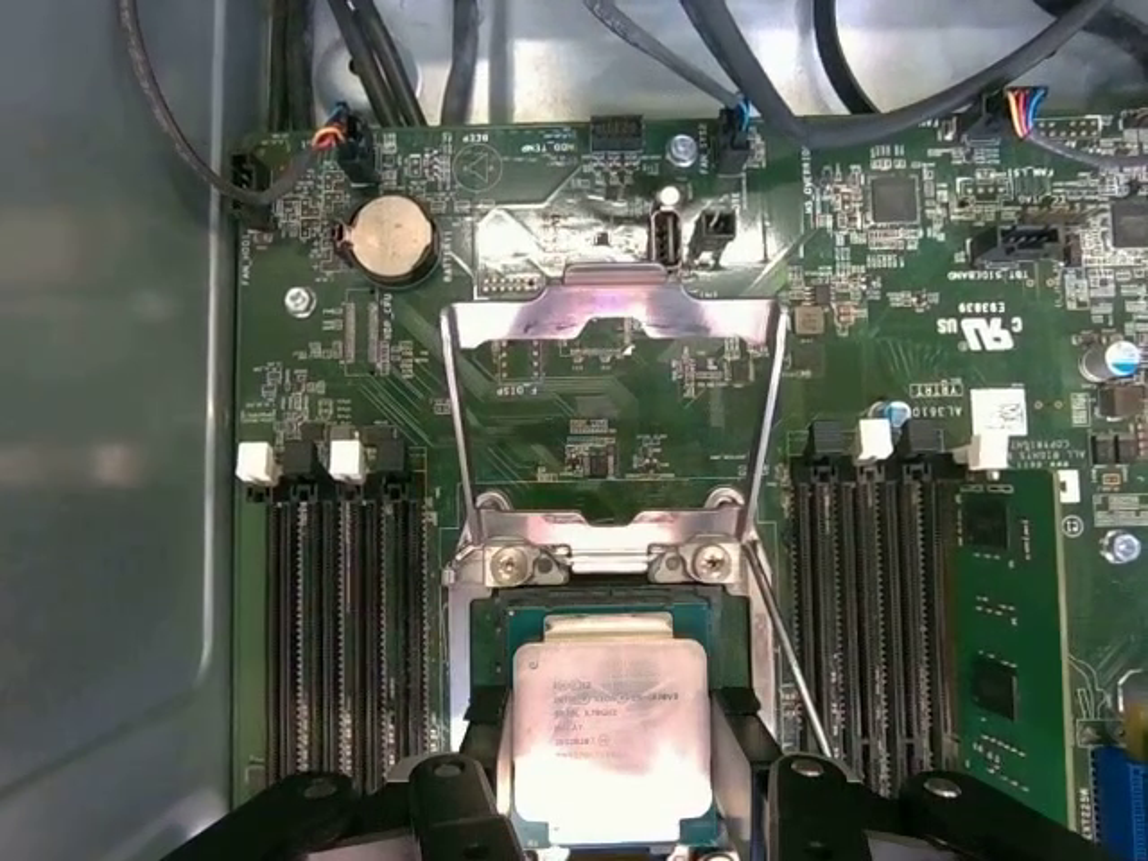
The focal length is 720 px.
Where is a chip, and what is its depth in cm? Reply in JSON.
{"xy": [894, 205], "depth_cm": 17.3}
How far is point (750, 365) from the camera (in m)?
0.171
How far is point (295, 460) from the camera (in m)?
0.155
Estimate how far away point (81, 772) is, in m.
0.122
